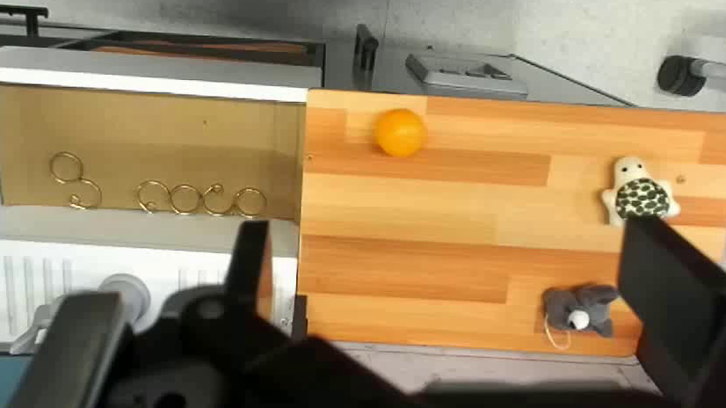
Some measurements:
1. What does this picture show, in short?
A robot gripper's view over a wooden surface with an orange ball-shaped item and two small animal toys, beside a compartment holding curly gold-coloured wire.
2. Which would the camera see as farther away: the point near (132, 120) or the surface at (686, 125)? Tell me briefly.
The point near (132, 120) is the farther one.
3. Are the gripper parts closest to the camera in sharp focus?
No, they look blurry.
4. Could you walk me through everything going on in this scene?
A wooden surface with striped planks holds a round orange object, a turtle toy with a green patterned shell and a grey plush mouse. To the left is an open drawer or shelf-like compartment with curly gold-coloured wire pieces in it, and below that is a ridged white surface with a grey fixture. Dark gripper parts fill the bottom of the view, and a pale floor shows along the top.
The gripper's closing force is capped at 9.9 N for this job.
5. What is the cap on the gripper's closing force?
9.9 N
